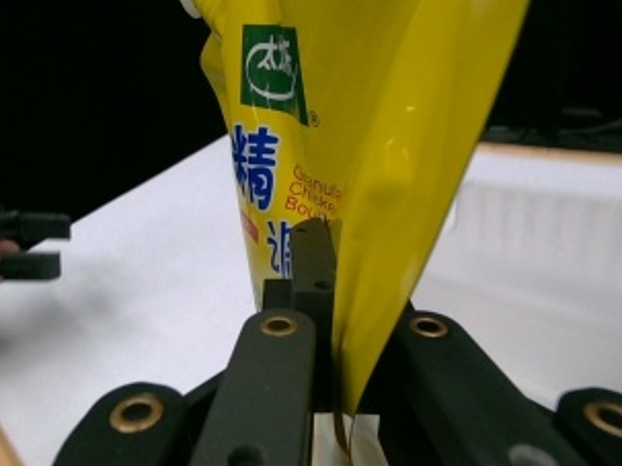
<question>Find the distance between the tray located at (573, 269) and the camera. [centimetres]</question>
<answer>27.0</answer>
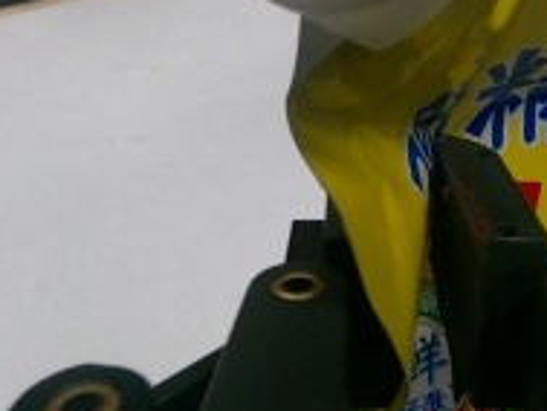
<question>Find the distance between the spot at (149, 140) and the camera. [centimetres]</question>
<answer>32.6</answer>
